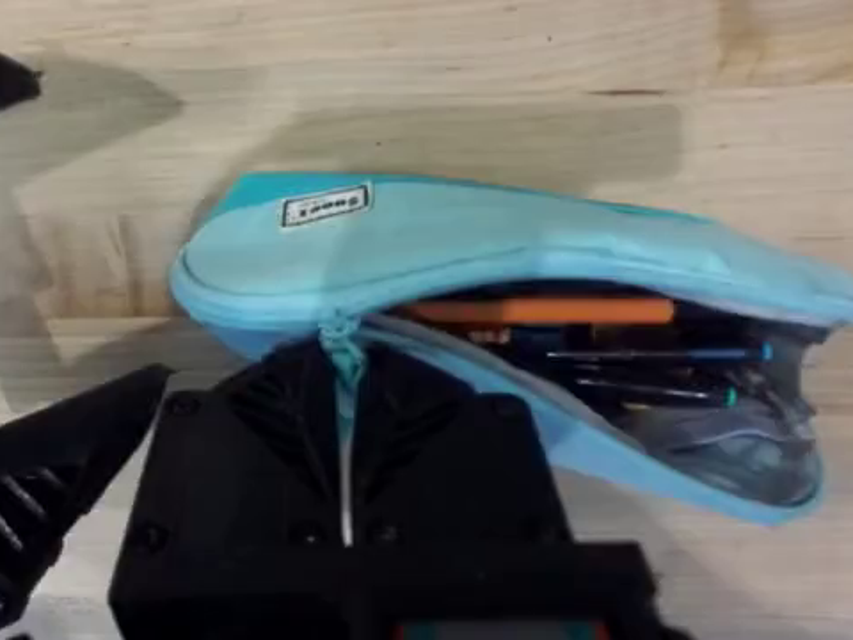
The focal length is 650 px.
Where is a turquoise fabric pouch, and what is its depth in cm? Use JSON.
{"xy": [322, 248], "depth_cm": 20.2}
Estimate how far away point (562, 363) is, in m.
0.245
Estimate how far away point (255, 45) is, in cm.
27.0
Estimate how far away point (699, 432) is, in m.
0.233
